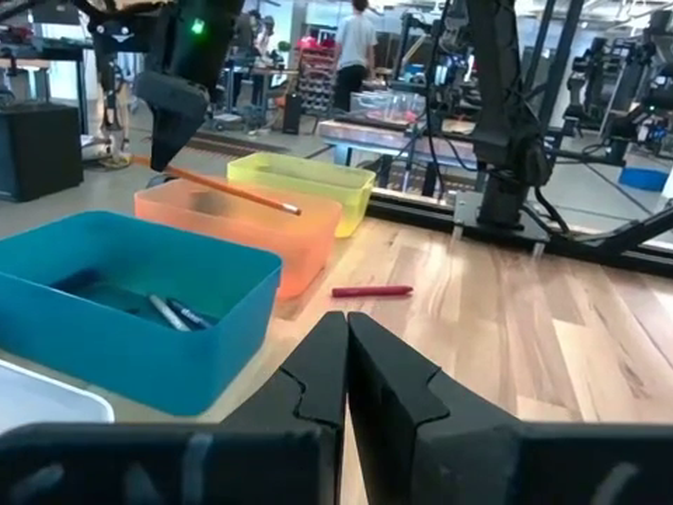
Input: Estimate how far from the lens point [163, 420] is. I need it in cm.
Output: ~26.2 cm.
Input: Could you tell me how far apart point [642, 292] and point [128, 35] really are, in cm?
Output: ~61.3 cm.
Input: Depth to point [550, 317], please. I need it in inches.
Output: ~18.0 in.
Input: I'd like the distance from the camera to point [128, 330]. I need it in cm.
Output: ~24.5 cm.
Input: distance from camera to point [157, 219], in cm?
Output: ~41.5 cm.
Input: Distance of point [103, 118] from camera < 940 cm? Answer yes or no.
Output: Yes.
